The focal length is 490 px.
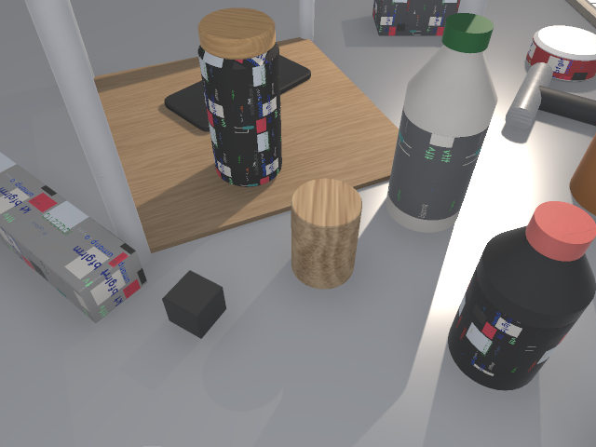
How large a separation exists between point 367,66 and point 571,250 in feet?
1.380

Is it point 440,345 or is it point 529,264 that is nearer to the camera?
point 529,264

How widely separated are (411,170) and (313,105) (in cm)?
19.2

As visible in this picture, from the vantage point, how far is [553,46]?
0.565 meters

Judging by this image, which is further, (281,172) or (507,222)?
(281,172)

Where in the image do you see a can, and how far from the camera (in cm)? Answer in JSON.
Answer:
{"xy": [568, 52], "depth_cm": 55.4}

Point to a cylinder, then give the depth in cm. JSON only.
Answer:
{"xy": [324, 232], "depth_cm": 31.9}

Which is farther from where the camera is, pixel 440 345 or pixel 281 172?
pixel 281 172

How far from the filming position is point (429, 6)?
62.8cm

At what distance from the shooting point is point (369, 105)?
0.527 metres

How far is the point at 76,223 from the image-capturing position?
35.9 centimetres

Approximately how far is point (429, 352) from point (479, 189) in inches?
7.15

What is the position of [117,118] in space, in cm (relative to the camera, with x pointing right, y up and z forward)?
(-18.5, 10.8, 50.7)

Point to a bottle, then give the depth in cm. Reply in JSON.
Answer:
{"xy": [442, 128], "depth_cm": 33.1}

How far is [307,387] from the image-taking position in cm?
31.1

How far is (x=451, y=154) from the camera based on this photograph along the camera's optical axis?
34.5 cm

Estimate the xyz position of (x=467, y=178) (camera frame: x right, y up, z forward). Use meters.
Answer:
(0.130, 0.035, 0.371)

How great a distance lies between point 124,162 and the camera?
45.8cm

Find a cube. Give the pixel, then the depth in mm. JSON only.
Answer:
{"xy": [195, 304], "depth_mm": 322}

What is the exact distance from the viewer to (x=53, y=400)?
0.306 metres

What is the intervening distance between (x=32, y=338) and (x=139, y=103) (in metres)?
0.280
